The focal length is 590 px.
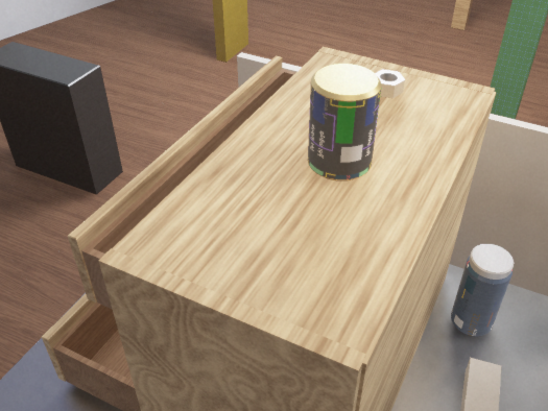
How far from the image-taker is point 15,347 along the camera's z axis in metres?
1.959

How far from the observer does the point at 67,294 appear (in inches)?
83.65

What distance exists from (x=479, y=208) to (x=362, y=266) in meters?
0.777

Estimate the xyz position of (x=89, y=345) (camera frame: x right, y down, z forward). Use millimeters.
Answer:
(-275, 209, 903)

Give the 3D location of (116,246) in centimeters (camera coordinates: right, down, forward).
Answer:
(-15.2, 4.0, 58.5)

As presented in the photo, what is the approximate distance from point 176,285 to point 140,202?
178mm

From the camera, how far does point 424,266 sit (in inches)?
25.85

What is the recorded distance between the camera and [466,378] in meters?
0.887

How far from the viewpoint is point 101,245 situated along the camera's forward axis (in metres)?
0.651

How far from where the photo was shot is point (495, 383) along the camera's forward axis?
858 millimetres

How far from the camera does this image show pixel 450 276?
41.93 inches

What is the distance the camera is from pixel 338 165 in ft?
2.105

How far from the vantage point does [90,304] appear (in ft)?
2.907

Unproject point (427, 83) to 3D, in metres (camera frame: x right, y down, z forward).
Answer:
(0.216, -0.171, 0.825)
